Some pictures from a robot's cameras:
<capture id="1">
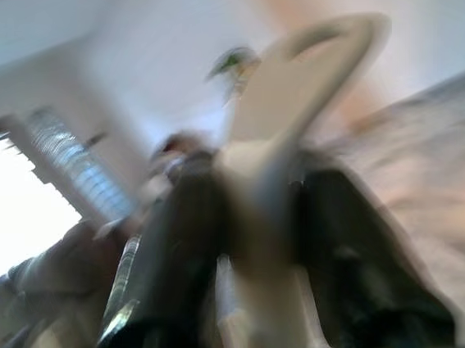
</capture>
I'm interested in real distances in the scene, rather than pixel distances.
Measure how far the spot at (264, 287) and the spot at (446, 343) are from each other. 4 cm
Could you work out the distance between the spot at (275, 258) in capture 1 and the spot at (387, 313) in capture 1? 3 cm
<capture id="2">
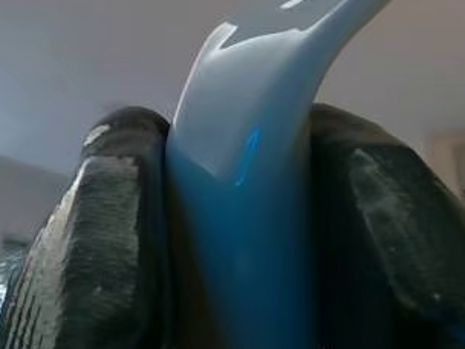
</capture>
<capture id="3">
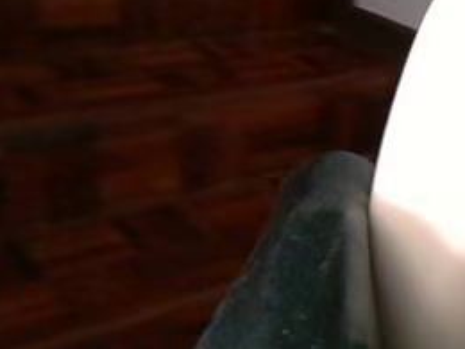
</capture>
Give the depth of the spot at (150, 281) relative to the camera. 89 cm
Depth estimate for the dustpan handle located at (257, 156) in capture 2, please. 7 cm
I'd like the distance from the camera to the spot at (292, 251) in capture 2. 8 cm
